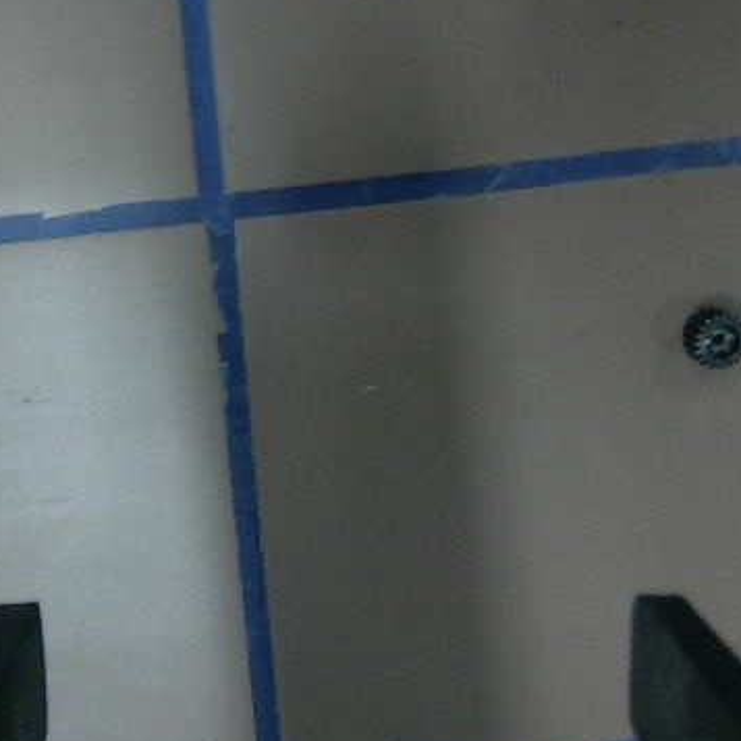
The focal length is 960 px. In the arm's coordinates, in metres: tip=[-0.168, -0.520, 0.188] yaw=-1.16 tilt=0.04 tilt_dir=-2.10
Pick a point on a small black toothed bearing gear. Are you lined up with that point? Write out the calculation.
Small black toothed bearing gear: at (715, 331)
Going straight down, the gripper lands at: (281, 348)
Gap right in the picture ≈ 0.161 m
Gap up in the picture ≈ 0.005 m
Picture right, in the arm's axes = (cos(yaw), sin(yaw)) = (cos(-1.16), sin(-1.16)) = (0.399, -0.917)
Picture up, in the arm's axes = (-sin(yaw), cos(yaw)) = (0.917, 0.399)
Move = gap right · picture right + gap up · picture up = 0.161 · (0.399, -0.917) + 0.005 · (0.917, 0.399) = (0.069, -0.146) m
New position = tip + move = (-0.168, -0.520) + (0.069, -0.146) = (-0.099, -0.666) m
Distance to move = √(0.069² + (-0.146)²) = 0.161 m
Lined up (within 0.02 m)? 0.161 ≥ 0.02, so no
